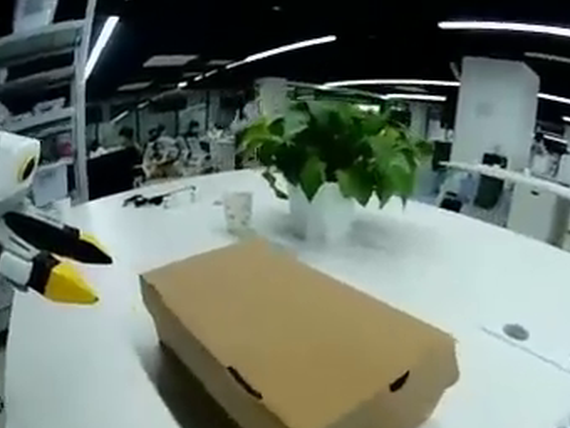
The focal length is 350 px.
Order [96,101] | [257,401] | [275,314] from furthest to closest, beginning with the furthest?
[96,101], [275,314], [257,401]

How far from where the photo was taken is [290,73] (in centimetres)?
660.8

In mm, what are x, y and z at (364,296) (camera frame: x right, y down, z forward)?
(70, 72, 299)

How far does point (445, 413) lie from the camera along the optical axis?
0.859 ft

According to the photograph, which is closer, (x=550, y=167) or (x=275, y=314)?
(x=275, y=314)

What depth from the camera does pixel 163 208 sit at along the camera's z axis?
3.648 feet

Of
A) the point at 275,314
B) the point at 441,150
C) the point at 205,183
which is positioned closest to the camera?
the point at 275,314

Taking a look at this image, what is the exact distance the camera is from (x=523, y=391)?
275mm

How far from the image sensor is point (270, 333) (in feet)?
0.827

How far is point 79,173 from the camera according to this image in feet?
6.171

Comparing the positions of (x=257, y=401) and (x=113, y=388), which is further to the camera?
(x=113, y=388)

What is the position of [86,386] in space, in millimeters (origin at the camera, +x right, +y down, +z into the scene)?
(-230, 165, 316)

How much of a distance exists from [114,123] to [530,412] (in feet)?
22.927

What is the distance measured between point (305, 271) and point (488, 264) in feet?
1.570

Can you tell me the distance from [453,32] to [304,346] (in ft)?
18.236

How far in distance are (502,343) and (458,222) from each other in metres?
0.643

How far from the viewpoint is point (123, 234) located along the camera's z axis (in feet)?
2.867

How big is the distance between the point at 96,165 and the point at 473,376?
2.798 meters

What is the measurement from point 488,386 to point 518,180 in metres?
2.963

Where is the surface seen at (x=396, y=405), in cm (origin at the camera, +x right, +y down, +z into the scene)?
(7.3, 12.6, 20.3)

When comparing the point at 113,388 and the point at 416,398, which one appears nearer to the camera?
the point at 416,398

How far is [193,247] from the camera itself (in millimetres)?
731

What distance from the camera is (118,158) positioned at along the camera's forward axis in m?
2.643
